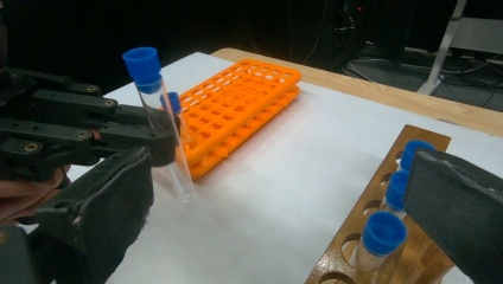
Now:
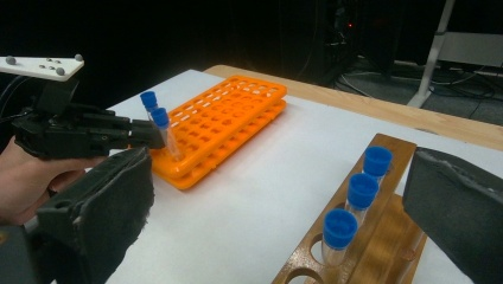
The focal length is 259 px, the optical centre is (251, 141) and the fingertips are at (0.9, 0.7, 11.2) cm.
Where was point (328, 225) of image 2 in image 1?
[372, 230]
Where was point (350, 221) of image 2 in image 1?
[397, 226]
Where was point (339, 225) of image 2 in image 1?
[383, 229]
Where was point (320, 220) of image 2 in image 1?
[351, 220]
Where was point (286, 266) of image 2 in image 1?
[316, 270]
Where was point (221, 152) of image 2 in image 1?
[233, 140]
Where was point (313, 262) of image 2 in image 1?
[346, 265]
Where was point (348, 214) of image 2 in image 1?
[394, 218]
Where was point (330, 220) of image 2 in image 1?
[373, 224]
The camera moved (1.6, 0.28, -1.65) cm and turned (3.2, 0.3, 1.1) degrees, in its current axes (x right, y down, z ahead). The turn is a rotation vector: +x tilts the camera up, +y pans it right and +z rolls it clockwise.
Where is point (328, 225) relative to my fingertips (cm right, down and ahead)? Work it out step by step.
In image 1: (372, 230)
Lens distortion: small
Corrected for the turn = (372, 230) rotated by (-3.2, -0.3, -1.1) degrees = (375, 244)
Parallax in x = 375 - 328 = 47 px
Pixels from centre = 375 - 251 = 124 px
Depth = (focal length * move right - pixels from centre * move ahead) / parallax = (259 * 1.6 - 124 * (-1.65)) / 47 = (414.4 - (-204.6)) / 47 = 619 / 47 = 13.2 cm
Right of the camera = (x - centre x) * depth / focal length = (328 - 251) * 13.2 / 259 = 3.9 cm
Down from the camera = (y - centre y) * depth / focal length = (225 - 141) * 13.2 / 259 = 4.3 cm
From the fingertips = (right, down, depth) - fingertips = (3.9, 4.3, 13.2) - (0.9, 0.7, 11.2) = (3.0, 3.6, 2.0) cm
Between the fingers? no
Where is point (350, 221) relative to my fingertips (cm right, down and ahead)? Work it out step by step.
In image 1: (397, 226)
Lens distortion: small
Corrected for the turn = (397, 226) rotated by (-3.2, -0.3, -1.1) degrees = (400, 239)
Parallax in x = 400 - 350 = 50 px
Pixels from centre = 400 - 251 = 149 px
Depth = (focal length * move right - pixels from centre * move ahead) / parallax = (259 * 1.6 - 149 * (-1.65)) / 50 = (414.4 - (-245.85)) / 50 = 660.25 / 50 = 13.2 cm
Right of the camera = (x - centre x) * depth / focal length = (350 - 251) * 13.2 / 259 = 5.0 cm
Down from the camera = (y - centre y) * depth / focal length = (221 - 141) * 13.2 / 259 = 4.1 cm
From the fingertips = (right, down, depth) - fingertips = (5.0, 4.1, 13.2) - (0.9, 0.7, 11.2) = (4.1, 3.4, 2.0) cm
Between the fingers? no
